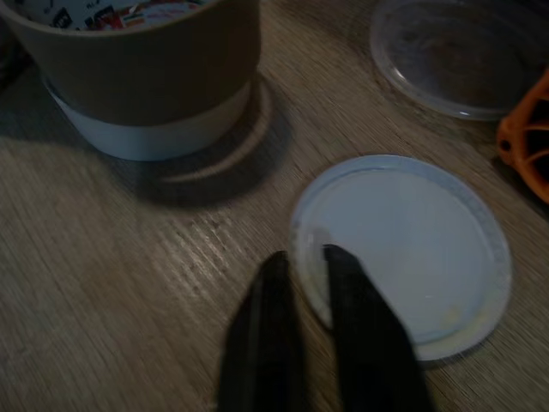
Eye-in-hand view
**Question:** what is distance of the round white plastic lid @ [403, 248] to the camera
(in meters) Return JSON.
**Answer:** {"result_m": 0.12}

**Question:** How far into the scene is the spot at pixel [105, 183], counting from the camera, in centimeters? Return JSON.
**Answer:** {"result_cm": 13}

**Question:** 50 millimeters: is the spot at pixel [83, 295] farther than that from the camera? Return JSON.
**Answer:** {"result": true}

